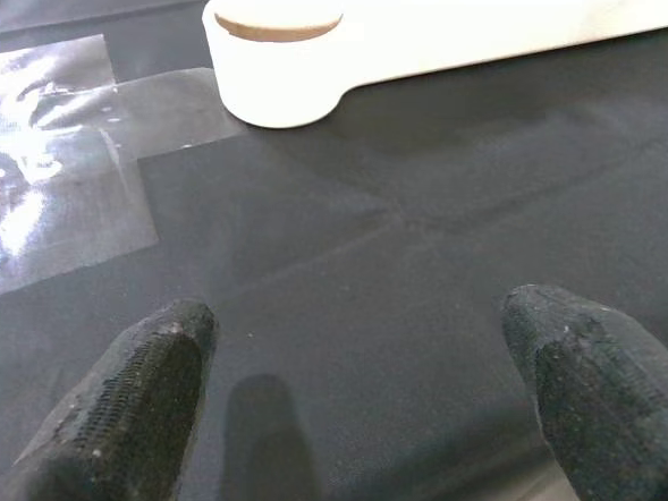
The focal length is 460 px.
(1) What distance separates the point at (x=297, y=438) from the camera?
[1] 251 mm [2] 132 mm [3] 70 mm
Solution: [2]
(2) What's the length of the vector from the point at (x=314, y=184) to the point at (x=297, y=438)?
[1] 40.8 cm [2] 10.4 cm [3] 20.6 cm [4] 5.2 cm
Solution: [2]
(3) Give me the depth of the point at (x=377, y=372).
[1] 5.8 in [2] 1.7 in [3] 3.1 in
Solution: [1]
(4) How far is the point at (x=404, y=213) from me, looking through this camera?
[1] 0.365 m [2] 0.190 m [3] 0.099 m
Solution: [2]
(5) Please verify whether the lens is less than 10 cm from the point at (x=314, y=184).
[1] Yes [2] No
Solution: [2]
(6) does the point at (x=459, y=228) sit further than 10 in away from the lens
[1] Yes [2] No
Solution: [2]
